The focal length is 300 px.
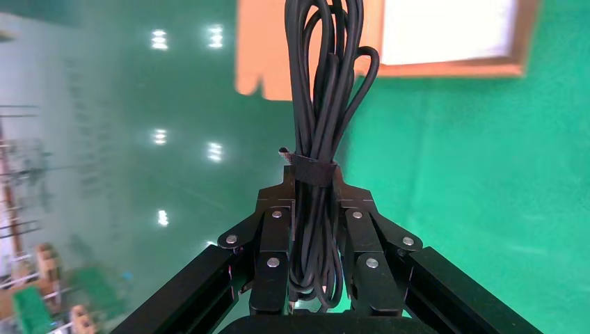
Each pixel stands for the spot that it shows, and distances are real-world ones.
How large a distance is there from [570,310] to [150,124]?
0.923 m

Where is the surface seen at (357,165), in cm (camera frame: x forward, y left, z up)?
(48.1, -9.8, 0.9)

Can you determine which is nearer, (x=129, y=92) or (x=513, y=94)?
(x=513, y=94)

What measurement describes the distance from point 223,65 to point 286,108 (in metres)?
0.186

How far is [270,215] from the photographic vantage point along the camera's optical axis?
0.402 ft

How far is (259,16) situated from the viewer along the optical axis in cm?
53.8

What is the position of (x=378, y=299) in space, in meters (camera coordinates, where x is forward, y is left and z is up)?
(0.081, -0.022, -0.035)

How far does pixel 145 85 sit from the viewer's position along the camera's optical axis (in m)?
0.829

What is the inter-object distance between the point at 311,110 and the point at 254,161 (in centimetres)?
47.3

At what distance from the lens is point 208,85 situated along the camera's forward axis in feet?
2.172

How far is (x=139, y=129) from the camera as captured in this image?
2.924ft

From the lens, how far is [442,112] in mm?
393

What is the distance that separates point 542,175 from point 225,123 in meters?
0.538

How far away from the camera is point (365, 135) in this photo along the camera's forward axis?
464 mm

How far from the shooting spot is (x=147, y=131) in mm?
862

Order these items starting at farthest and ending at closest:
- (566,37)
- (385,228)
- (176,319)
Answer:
(566,37) > (385,228) > (176,319)

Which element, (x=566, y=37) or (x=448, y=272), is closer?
(x=448, y=272)
